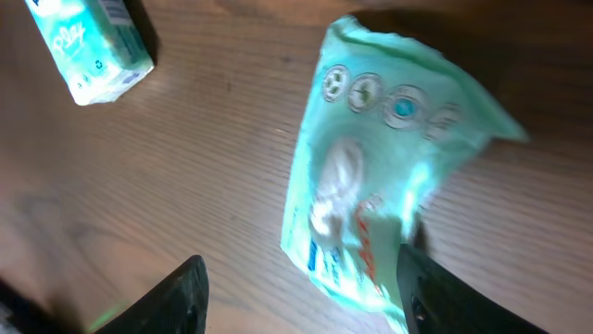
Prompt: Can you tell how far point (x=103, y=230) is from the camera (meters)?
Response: 0.266

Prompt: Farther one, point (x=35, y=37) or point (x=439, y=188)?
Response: point (x=35, y=37)

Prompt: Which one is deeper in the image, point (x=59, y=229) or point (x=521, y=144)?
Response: point (x=59, y=229)

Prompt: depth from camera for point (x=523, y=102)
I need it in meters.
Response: 0.109

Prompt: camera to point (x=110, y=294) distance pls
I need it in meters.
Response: 0.292

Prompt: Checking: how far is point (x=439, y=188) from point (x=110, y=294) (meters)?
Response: 0.315

